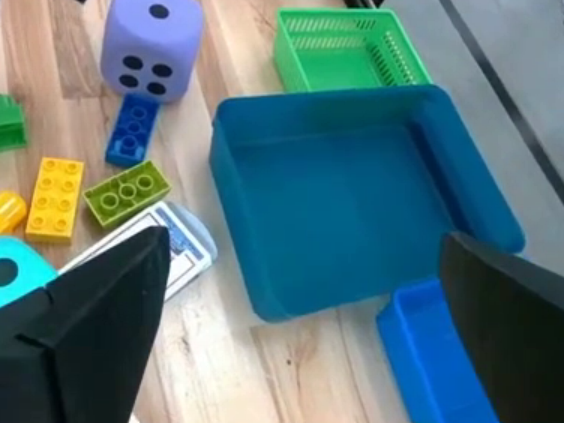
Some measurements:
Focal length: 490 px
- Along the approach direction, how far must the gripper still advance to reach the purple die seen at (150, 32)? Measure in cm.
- 32 cm
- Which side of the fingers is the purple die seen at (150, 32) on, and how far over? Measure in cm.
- Left: 10 cm
